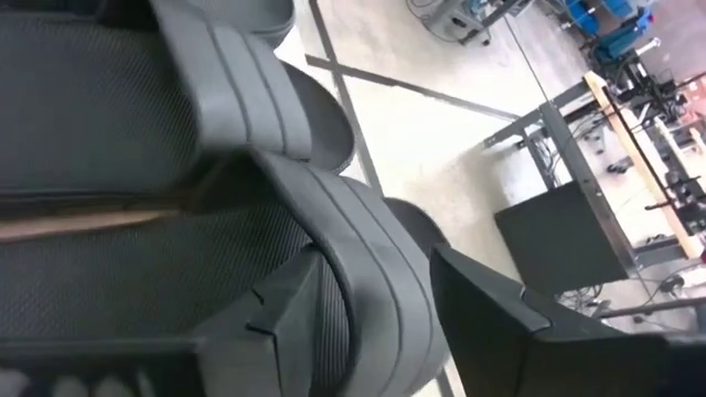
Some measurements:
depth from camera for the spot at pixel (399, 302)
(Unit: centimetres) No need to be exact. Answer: 11 cm
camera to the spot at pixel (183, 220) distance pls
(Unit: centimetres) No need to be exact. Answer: 15 cm
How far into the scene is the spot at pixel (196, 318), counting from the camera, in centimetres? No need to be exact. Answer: 13 cm
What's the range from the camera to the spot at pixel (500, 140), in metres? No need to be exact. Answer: 2.86 m
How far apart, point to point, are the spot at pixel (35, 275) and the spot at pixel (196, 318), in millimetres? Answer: 52 mm
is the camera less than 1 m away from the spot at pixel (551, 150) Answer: no
